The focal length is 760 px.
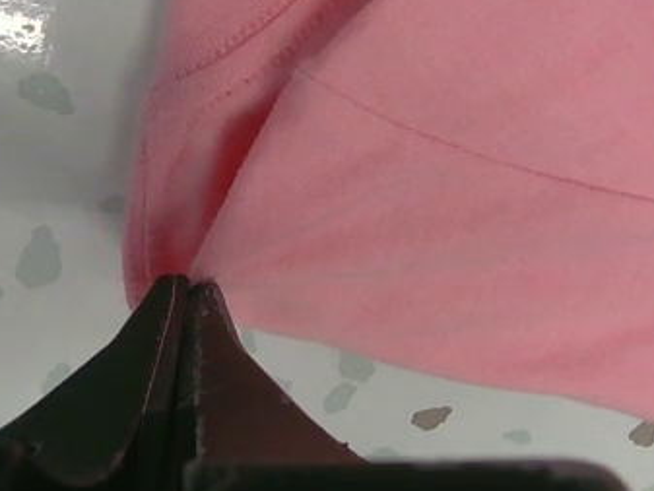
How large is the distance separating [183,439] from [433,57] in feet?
0.333

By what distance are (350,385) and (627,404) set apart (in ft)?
0.256

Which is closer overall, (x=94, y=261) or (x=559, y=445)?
(x=94, y=261)

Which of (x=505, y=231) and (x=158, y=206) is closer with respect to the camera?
(x=158, y=206)

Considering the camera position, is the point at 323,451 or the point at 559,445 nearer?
the point at 323,451

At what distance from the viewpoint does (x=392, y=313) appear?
186mm

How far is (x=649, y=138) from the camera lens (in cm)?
17.5

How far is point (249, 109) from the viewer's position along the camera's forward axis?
0.496 feet

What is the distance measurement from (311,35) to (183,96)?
2.8 cm

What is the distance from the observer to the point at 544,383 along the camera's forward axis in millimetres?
211

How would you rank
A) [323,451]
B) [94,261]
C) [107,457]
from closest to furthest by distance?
[323,451]
[107,457]
[94,261]

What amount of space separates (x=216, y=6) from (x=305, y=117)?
29 mm

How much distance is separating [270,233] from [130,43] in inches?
1.93

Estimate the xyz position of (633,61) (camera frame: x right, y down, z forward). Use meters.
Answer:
(0.064, -0.039, 0.164)

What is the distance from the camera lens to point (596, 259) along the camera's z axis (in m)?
0.190

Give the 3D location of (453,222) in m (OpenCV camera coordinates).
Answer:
(0.027, -0.006, 0.173)

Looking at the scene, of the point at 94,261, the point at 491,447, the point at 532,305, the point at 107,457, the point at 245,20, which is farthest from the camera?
the point at 491,447

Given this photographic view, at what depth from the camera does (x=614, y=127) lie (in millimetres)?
171

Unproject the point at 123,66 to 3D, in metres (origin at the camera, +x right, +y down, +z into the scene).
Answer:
(-0.041, -0.036, 0.145)

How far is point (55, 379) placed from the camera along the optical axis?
0.185m

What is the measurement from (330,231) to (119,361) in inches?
2.98

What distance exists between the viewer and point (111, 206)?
0.162m

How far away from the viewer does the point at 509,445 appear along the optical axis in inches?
9.06
